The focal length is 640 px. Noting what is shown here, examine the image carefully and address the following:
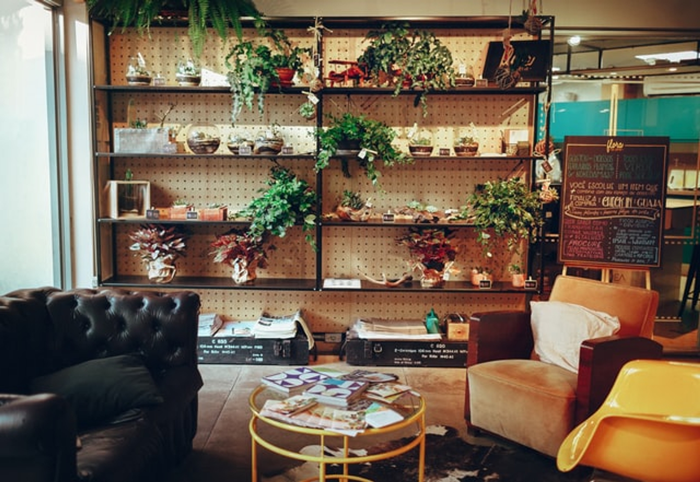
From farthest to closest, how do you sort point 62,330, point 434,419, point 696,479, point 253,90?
point 253,90
point 434,419
point 62,330
point 696,479

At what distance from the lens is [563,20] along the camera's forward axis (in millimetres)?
4777

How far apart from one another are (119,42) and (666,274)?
15.2 ft

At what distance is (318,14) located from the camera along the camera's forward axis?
15.6ft

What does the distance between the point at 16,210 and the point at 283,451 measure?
107 inches

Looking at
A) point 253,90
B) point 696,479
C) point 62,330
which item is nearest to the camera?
point 696,479

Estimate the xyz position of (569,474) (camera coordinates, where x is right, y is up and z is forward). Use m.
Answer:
(1.03, -1.10, 3.01)

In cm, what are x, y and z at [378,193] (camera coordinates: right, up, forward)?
(22, 36, 484)

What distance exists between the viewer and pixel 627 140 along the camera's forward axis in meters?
4.54

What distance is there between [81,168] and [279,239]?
1.52 m

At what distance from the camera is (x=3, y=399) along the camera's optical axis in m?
1.89

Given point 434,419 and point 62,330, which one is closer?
point 62,330

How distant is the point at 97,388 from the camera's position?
2.53 meters

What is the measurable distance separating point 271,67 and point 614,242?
107 inches

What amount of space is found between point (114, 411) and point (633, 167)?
148 inches

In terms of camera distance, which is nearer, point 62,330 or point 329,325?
point 62,330

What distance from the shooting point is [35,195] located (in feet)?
14.1

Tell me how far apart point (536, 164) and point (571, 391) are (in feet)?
7.32

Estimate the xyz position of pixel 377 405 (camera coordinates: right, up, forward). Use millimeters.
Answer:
(108, -649, 2523)

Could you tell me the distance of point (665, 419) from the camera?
228 centimetres

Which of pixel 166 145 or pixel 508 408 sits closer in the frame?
pixel 508 408

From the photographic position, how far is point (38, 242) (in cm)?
435

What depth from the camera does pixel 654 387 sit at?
2.47m
